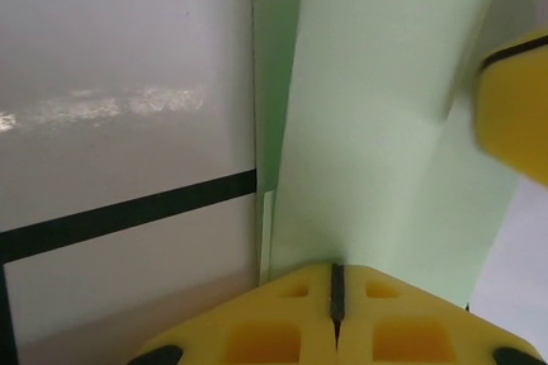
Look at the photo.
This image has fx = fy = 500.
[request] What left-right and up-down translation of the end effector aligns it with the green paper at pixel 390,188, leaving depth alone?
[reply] Aiming the tool tip at the green paper at pixel 390,188 without moving forward requires 1.0 centimetres right and 1.5 centimetres up.
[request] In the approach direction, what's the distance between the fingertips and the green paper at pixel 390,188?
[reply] Only counting the approach direction, the green paper at pixel 390,188 is forward of the fingertip plane by 1.2 centimetres.
